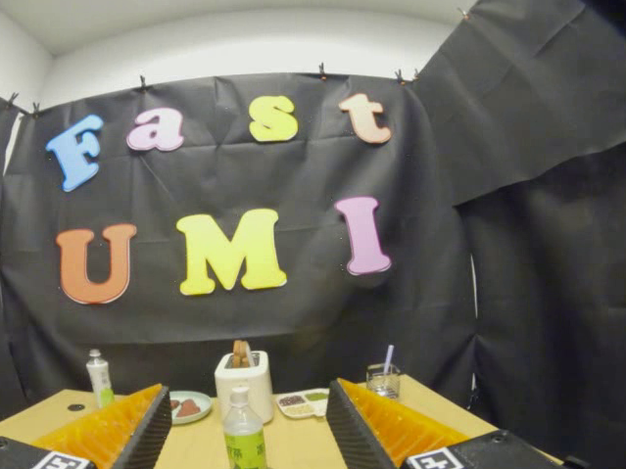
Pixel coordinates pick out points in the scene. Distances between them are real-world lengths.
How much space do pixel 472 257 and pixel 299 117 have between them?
92.4 cm

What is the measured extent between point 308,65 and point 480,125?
861mm

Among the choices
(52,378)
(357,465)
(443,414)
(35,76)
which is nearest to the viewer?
(357,465)

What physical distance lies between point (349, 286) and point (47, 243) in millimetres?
1086

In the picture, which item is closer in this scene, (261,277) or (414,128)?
(261,277)

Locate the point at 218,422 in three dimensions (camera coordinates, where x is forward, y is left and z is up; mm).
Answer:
(599, 199, -513)

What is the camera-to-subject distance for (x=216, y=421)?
603 mm

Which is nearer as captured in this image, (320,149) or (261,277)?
(261,277)

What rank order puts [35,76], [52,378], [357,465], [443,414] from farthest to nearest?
1. [35,76]
2. [52,378]
3. [443,414]
4. [357,465]

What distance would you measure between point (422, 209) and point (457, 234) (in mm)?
182

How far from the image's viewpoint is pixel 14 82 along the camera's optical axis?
0.853m

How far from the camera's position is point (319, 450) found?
0.467 meters

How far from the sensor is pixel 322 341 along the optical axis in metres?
0.957

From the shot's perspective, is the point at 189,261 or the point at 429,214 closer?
the point at 189,261

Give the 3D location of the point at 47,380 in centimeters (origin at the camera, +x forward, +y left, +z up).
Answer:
(68.3, 89.3, -57.9)

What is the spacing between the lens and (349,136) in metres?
1.202

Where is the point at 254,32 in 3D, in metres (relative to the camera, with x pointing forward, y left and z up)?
(1.402, 0.233, 1.319)

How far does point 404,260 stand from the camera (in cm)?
110.5

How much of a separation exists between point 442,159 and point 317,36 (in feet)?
3.465

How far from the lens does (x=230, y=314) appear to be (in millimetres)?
921

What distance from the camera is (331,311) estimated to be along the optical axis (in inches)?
38.94

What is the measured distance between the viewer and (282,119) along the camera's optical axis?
1.182m

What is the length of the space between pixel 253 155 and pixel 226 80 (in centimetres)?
47.4
